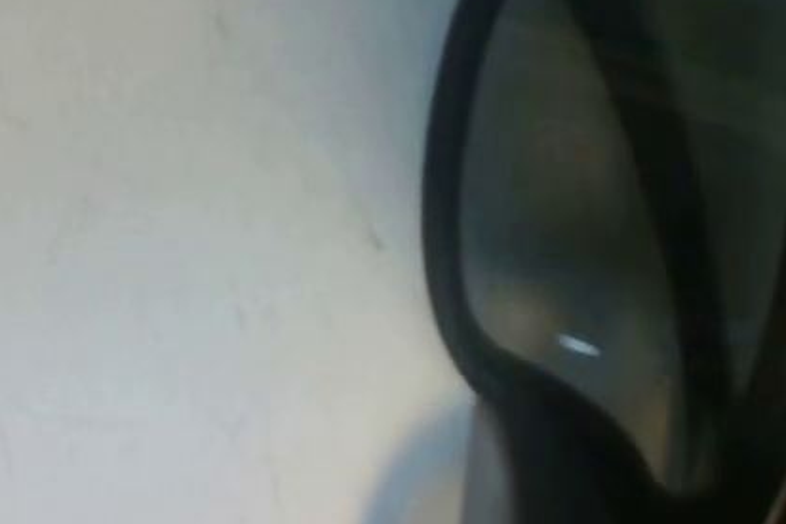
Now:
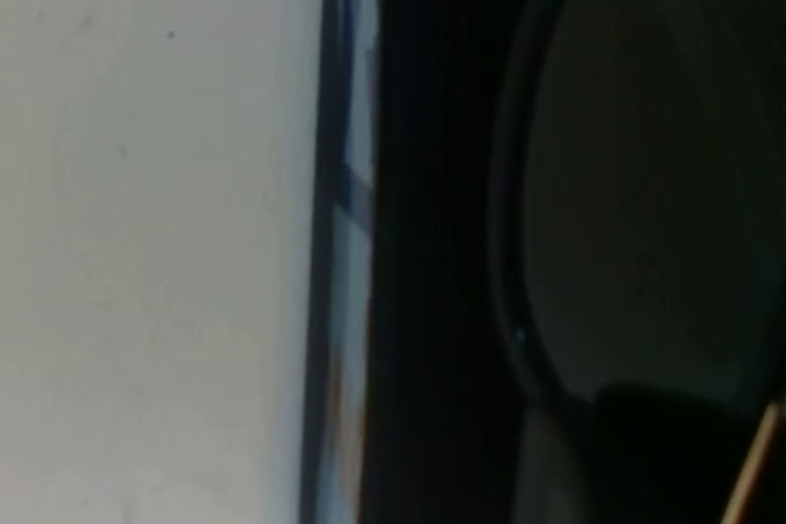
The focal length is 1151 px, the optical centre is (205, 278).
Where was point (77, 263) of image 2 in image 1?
out of view
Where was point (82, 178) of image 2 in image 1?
out of view
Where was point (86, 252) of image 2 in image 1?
out of view
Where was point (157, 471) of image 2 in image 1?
out of view
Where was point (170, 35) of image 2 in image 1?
out of view
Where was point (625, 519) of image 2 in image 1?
on the gripper
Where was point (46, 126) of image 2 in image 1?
out of view
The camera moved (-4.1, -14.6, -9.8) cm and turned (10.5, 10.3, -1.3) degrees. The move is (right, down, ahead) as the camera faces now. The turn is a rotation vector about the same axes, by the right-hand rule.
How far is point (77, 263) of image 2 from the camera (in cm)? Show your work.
Match in image 1: out of view, so can't triangulate
Estimated depth ≈ 19.1 cm
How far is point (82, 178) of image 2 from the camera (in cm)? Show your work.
Match in image 1: out of view, so can't triangulate
Estimated depth ≈ 18.8 cm
